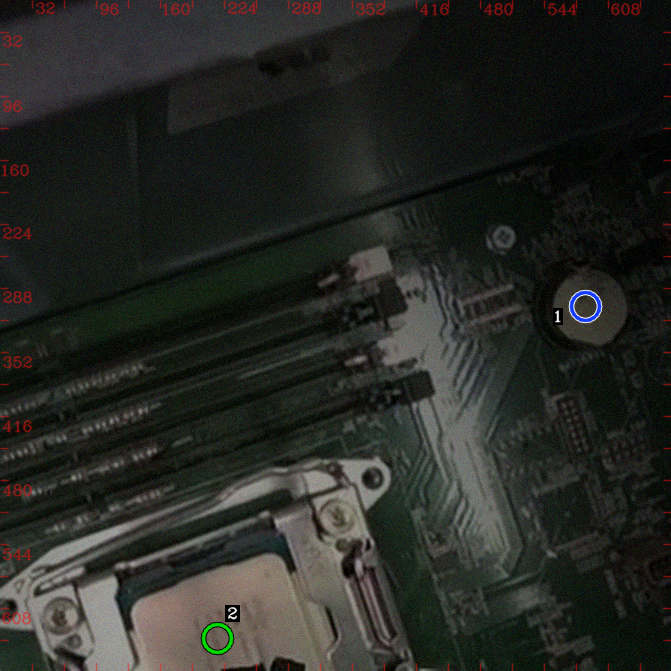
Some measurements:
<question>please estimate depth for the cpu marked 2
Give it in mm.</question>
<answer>approximately 193mm</answer>
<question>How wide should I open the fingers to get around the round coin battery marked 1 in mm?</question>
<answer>approximately 24mm</answer>
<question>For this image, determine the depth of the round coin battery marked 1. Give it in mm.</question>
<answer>approximately 206mm</answer>
